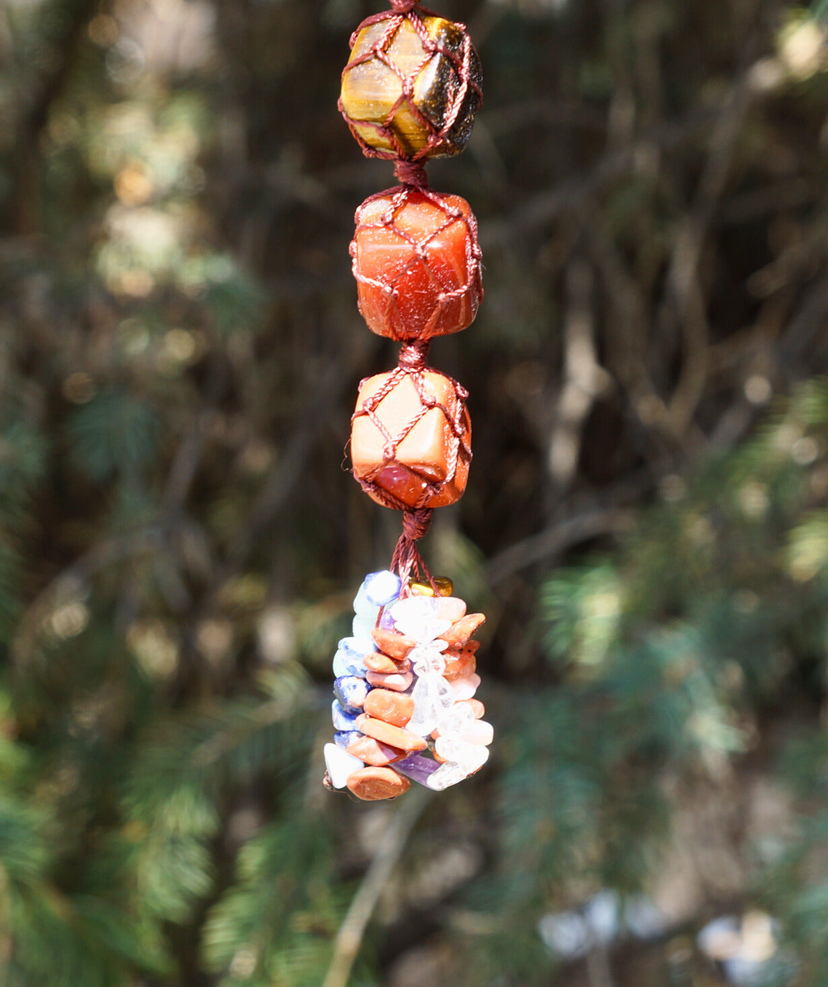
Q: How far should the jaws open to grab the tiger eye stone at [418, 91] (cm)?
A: 2.0 centimeters
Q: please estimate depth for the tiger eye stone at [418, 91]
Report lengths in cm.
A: 24.0 centimeters
